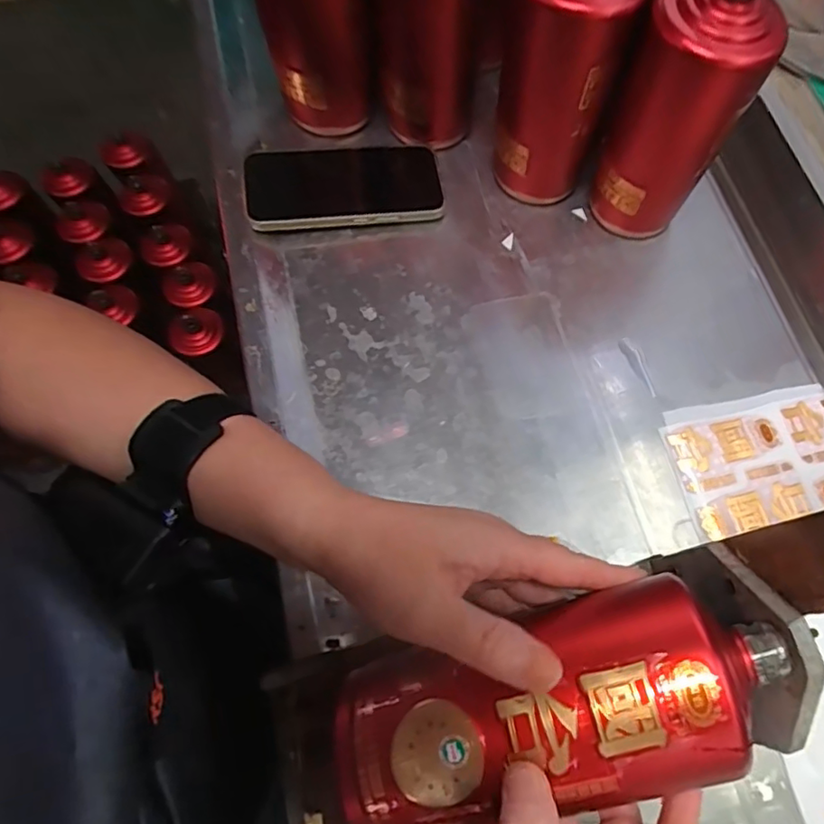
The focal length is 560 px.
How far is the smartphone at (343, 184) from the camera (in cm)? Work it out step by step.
Opposite edges: (245, 193), (441, 184)
True size across the view ~ 16.2 cm
Size in the image = sqrt((441 - 245)**2 + (193 - 184)**2) = 196 px
Distance from the camera = focal length * true size / size in the image = 560 * 16.2 / 196 = 46.3 cm
